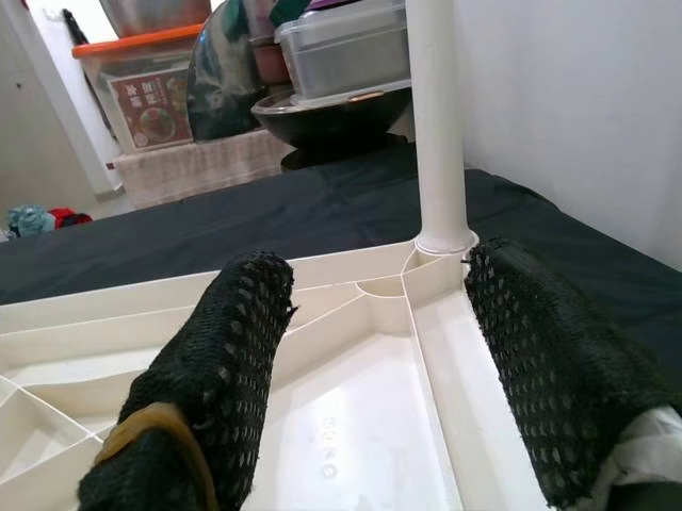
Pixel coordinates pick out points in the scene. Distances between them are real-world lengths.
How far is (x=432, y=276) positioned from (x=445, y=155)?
0.285ft

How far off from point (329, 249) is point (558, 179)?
25.6 cm

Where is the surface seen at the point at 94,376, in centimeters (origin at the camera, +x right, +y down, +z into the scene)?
(-18.2, 9.4, 31.5)

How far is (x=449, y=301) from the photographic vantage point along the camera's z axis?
12.16 inches

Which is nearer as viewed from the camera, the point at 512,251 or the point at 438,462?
the point at 512,251

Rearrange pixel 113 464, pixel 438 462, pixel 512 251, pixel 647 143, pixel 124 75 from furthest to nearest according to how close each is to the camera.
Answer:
pixel 124 75, pixel 647 143, pixel 438 462, pixel 512 251, pixel 113 464

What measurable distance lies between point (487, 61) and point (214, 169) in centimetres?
73.1

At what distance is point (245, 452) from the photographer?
0.070 meters

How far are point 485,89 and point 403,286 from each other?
379 mm

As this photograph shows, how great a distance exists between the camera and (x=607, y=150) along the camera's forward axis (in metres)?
0.385

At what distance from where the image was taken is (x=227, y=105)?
103.2cm

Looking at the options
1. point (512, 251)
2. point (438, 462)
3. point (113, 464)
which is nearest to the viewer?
point (113, 464)

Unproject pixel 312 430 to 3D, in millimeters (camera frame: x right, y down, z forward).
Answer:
(-16, 104, 246)

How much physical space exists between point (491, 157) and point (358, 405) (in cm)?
42.7

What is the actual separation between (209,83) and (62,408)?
0.894 metres

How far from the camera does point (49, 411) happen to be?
10.17 inches

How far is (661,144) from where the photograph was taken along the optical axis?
333 mm

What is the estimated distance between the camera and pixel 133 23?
979mm

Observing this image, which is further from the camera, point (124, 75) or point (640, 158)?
point (124, 75)

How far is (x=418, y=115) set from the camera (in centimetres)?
29.5

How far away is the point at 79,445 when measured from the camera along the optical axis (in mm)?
232

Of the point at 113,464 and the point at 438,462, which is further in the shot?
the point at 438,462

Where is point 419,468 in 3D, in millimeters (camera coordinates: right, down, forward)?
(39, 110, 214)
